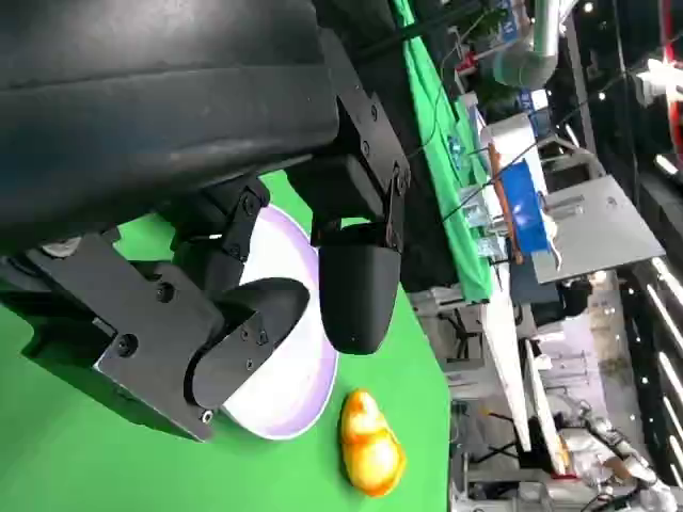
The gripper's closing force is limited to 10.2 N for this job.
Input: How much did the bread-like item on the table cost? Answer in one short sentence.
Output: The photo can't tell us what it cost.
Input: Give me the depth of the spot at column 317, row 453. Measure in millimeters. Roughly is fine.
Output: around 391 millimeters
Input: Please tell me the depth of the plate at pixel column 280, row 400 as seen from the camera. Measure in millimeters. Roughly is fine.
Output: around 357 millimeters
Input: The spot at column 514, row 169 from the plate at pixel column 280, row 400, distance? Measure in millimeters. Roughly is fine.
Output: around 922 millimeters
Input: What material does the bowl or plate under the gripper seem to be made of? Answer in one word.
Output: Plastic
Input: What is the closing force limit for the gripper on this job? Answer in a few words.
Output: 10.2 N
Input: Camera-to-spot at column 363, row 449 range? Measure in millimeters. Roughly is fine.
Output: around 408 millimeters
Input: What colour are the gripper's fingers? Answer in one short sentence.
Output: The gripper's fingers are black.
